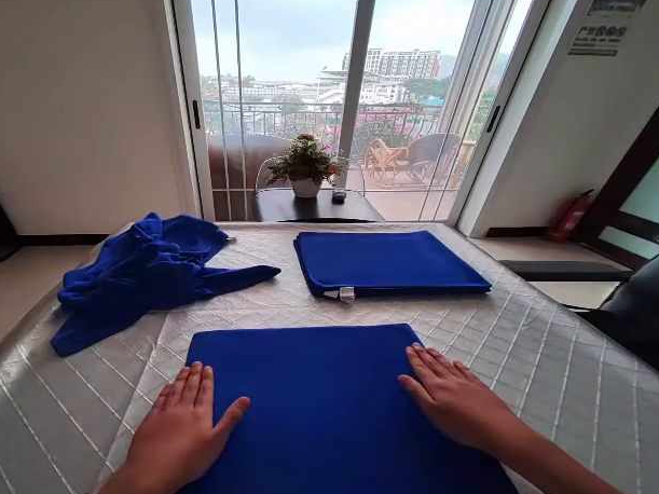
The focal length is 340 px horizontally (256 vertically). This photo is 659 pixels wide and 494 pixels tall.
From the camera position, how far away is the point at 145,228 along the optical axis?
29.96 inches

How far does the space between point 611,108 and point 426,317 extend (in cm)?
224.8

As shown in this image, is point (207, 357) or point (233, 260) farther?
point (233, 260)

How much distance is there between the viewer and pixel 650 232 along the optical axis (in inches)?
96.59

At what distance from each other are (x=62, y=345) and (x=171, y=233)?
402mm

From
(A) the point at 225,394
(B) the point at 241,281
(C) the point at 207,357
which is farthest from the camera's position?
(B) the point at 241,281

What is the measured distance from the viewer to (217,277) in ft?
2.06

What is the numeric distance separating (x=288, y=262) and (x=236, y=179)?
5.192 feet

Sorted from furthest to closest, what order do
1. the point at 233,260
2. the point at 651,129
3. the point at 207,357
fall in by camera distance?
1. the point at 651,129
2. the point at 233,260
3. the point at 207,357

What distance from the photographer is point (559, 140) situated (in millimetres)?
2139

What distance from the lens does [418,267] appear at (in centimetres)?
72.0

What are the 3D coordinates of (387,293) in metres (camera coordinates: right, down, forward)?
(0.104, 0.118, 0.681)

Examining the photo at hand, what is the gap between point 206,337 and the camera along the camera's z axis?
0.48 meters

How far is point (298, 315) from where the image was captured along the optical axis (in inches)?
22.28

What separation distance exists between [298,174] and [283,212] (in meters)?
0.20

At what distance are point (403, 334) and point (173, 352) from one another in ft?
1.12

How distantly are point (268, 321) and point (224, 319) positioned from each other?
2.76 inches

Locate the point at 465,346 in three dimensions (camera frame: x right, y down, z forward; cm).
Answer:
(19.8, 19.8, 54.8)

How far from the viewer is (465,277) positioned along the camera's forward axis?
711 mm

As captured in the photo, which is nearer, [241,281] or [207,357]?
[207,357]

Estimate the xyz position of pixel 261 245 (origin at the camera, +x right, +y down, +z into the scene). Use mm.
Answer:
(-168, -4, 804)

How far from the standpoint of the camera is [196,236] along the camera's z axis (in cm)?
78.2
